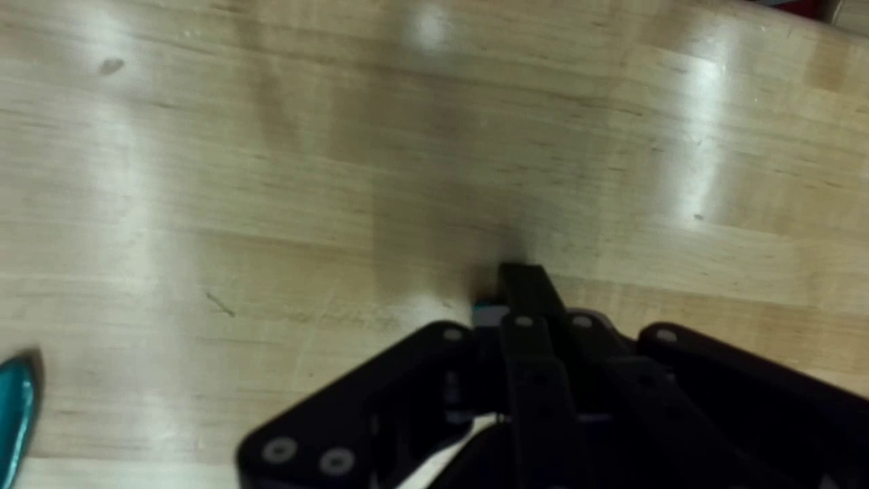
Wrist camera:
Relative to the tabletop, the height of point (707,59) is 0.000 m.
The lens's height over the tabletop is 0.154 m.
